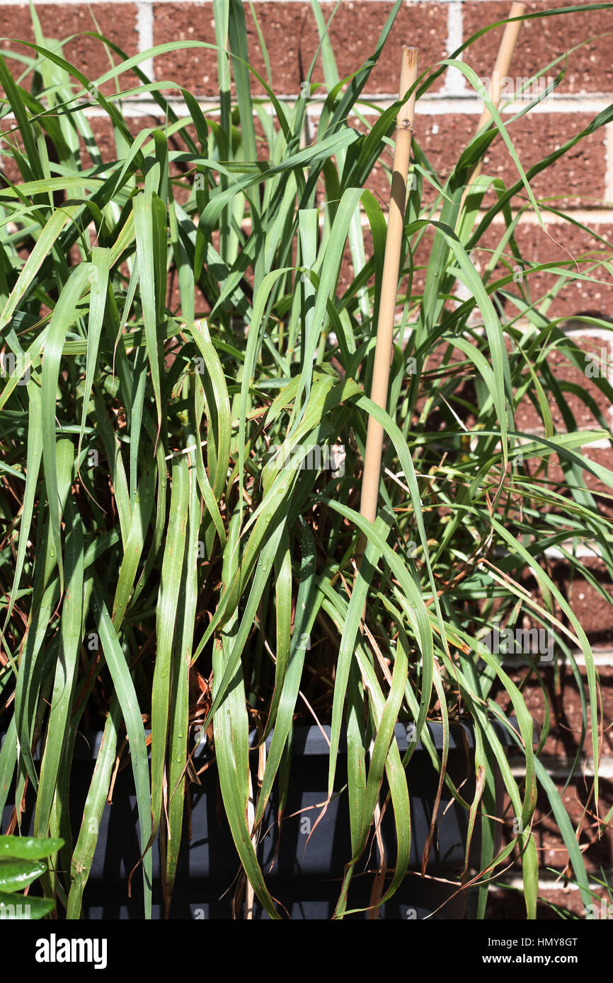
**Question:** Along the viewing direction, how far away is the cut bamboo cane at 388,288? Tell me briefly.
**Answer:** 23.7 inches from the camera.

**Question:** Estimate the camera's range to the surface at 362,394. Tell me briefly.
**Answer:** Looks like 24.0 inches.

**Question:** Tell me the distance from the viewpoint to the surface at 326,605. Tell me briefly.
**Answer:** 24.5 inches from the camera.

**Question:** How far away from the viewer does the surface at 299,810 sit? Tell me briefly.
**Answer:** It's about 23.8 inches away.

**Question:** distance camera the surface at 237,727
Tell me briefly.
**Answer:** It's roughly 22.6 inches from the lens.

